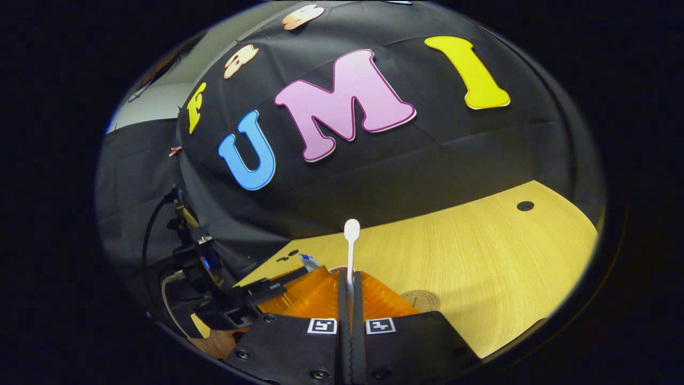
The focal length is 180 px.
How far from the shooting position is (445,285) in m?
0.214

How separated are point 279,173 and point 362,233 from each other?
0.379 meters

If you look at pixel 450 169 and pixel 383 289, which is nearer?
pixel 383 289

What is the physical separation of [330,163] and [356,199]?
0.154 m

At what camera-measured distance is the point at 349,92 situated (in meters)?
0.377

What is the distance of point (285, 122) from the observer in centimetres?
47.0

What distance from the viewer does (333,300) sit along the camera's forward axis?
8.8 cm

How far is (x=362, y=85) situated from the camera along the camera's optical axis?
0.358 meters

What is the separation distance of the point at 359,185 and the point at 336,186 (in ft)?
0.247

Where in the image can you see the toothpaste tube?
[307, 261]

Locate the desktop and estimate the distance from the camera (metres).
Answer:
[481, 251], 0.232 metres

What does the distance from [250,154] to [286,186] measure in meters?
0.204

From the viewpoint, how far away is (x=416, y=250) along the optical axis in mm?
357

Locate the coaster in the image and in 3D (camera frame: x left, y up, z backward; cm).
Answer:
[422, 300], at (-12.8, -19.0, -20.9)

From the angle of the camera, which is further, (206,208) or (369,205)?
(206,208)

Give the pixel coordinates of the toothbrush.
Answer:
(351, 240)

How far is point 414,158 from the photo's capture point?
423 millimetres

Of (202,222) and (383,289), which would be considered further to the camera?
(202,222)

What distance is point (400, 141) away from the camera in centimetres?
41.2

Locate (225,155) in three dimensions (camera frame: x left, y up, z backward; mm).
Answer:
(523, 212, -605)

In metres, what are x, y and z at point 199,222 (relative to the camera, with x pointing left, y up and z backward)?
(0.896, -0.173, -0.775)
